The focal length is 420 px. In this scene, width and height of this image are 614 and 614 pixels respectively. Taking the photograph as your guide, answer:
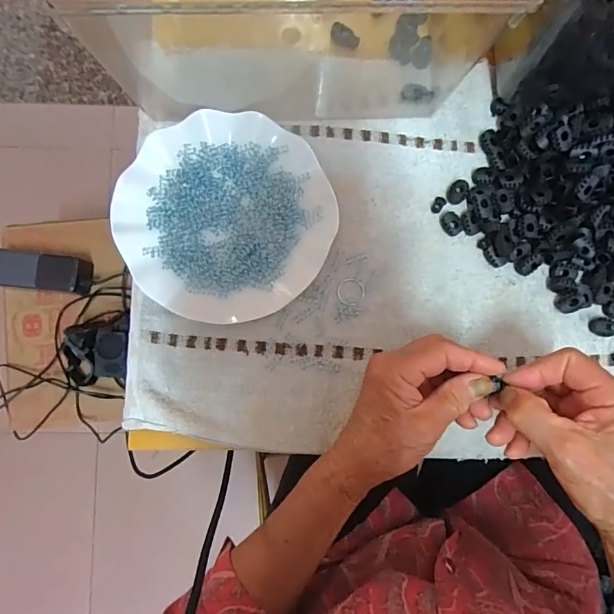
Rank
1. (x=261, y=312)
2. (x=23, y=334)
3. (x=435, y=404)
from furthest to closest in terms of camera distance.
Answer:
(x=23, y=334), (x=261, y=312), (x=435, y=404)

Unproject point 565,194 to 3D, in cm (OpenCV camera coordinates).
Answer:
(22.4, -9.8, 36.1)

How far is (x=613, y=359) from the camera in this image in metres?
0.378

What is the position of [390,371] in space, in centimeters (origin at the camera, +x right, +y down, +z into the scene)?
(5.8, 4.5, 28.9)

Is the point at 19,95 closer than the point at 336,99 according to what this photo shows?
No

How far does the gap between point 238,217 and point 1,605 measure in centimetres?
131.8

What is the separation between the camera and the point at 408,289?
1.246 feet

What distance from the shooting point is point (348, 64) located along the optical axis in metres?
0.398

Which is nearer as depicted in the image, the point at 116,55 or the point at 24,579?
the point at 116,55

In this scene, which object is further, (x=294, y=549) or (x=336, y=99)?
(x=336, y=99)

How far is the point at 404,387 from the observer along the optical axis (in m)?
0.288

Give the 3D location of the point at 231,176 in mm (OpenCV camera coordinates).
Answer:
(-69, -119, 377)

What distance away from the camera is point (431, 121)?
0.397m

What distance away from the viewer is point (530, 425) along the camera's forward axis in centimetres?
26.7

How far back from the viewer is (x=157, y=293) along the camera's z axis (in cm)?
35.2

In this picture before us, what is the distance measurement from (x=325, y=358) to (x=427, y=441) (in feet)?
0.393

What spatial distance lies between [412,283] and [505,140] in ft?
0.516

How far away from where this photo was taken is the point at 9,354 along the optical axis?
2.071ft

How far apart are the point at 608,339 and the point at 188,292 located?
0.380m

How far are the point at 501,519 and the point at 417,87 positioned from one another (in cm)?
42.8

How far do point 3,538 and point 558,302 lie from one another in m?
1.442

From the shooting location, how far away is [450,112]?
0.397 m

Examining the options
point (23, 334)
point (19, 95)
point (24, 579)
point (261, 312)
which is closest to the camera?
point (261, 312)
